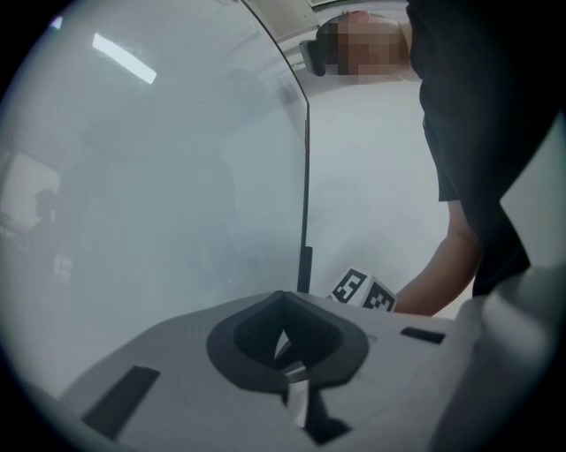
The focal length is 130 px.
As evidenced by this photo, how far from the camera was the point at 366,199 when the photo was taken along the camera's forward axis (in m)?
0.575

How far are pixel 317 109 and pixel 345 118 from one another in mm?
334

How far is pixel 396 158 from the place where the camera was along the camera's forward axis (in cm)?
53.6

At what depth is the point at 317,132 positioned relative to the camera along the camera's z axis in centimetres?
86.1

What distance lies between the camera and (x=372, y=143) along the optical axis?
625 mm

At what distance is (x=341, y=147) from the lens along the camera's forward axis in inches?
28.52

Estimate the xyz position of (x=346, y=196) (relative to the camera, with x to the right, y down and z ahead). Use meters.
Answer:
(0.322, -0.152, 0.633)

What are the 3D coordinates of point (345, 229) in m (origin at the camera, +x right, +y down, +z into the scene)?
(0.292, 0.014, 0.592)

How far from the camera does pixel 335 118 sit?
820mm

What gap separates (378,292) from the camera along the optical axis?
0.462 ft

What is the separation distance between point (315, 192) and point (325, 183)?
83 mm

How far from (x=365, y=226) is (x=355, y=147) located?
49.5cm

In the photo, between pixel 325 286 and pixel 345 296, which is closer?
pixel 345 296

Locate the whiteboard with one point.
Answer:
(159,193)

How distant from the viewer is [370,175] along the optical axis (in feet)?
1.943

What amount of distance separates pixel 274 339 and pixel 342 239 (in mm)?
573

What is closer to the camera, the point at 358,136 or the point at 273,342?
the point at 273,342

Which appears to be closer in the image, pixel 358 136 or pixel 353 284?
pixel 353 284
